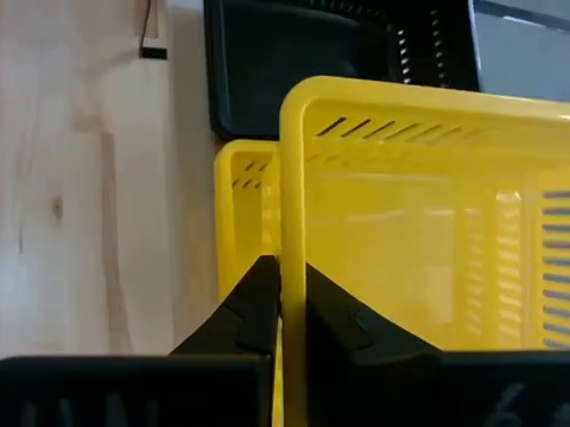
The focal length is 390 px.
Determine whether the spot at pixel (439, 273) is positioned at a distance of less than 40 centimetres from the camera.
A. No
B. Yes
B

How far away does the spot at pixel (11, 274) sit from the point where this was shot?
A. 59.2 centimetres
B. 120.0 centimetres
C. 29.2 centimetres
C

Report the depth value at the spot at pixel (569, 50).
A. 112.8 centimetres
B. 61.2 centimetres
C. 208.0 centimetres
C

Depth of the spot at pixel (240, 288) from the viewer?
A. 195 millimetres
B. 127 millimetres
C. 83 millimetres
C

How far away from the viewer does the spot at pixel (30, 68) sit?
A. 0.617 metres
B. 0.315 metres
B

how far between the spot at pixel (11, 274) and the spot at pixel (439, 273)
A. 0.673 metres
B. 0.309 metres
B

